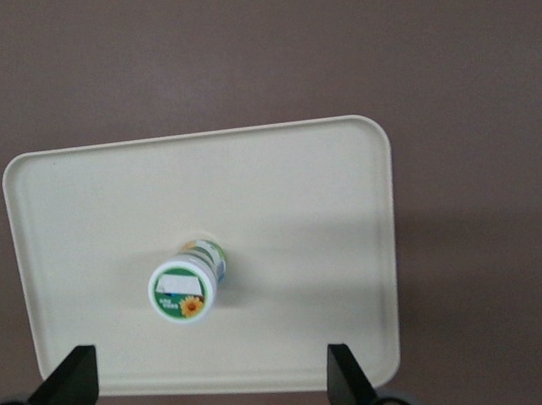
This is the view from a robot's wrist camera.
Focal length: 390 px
Prompt: Verify: width of the tray > 20 in?
Response: no

Prompt: how long is the thing, the tray
I need it in inches. Use a full sentence.
Response: Measured end to end, the tray is approximately 15.2 in.

Prompt: Need depth of the tray from the camera. I need it in inches. Use a full sentence.
Response: The range from the camera to the tray is 14.9 in.

